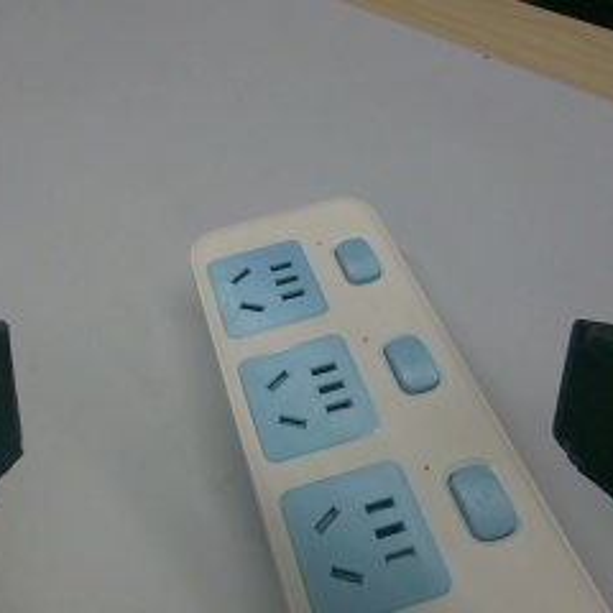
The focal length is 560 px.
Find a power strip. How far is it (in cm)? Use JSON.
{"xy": [348, 422], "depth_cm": 15.6}
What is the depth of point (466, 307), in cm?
20.6
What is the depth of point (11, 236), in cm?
25.3
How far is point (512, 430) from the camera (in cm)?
17.8
